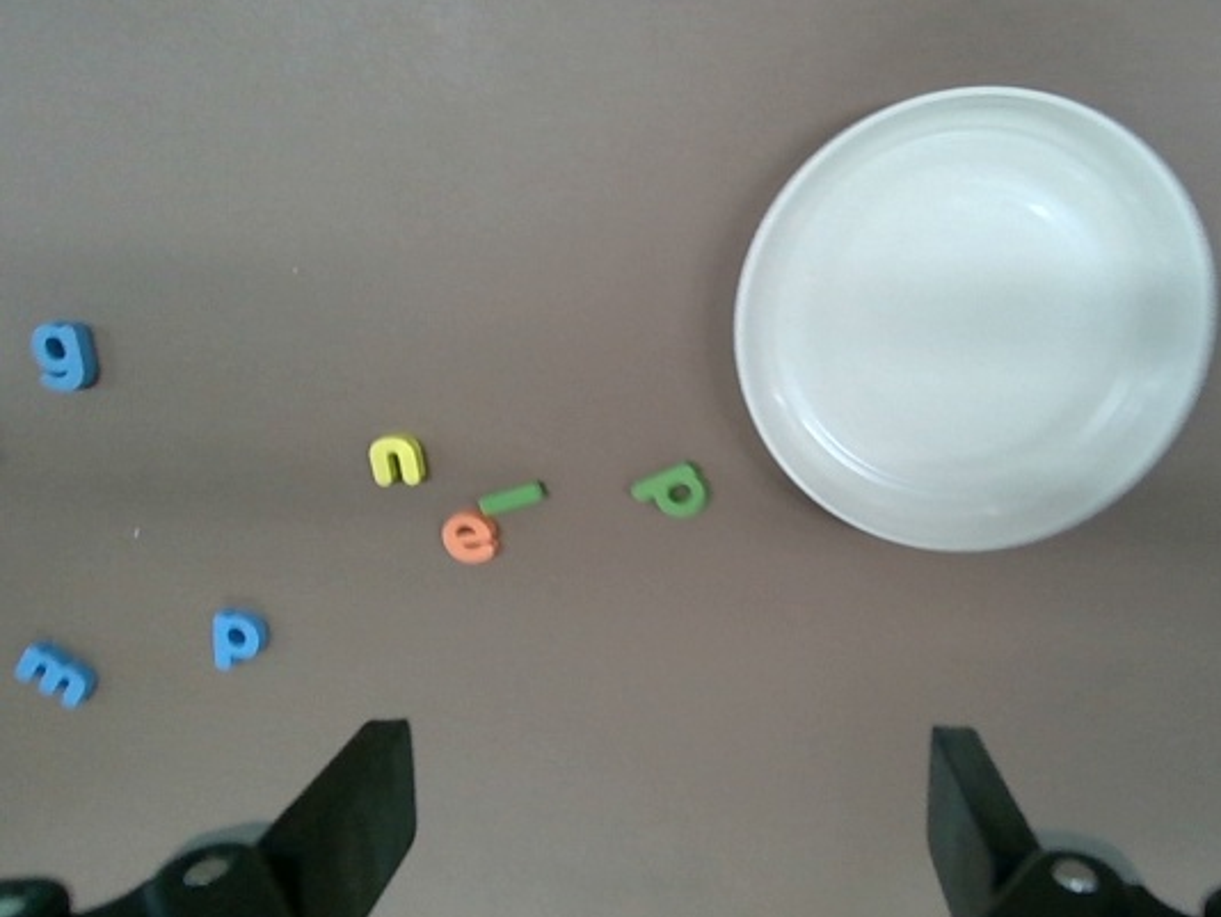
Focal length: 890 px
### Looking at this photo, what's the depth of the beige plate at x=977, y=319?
Close to 39.2 cm.

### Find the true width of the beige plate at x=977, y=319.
20.0 cm or so.

